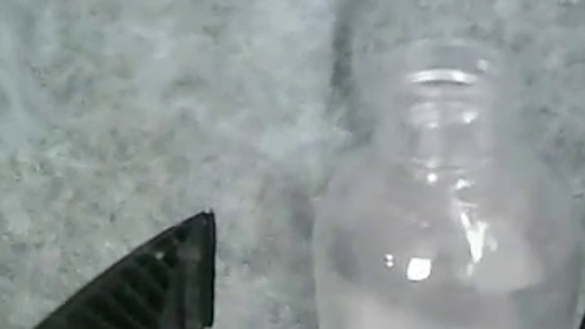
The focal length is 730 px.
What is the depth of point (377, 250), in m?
0.143
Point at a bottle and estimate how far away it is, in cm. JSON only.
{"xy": [448, 261], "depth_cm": 14.1}
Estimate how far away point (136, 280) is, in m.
0.112
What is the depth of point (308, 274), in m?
0.154
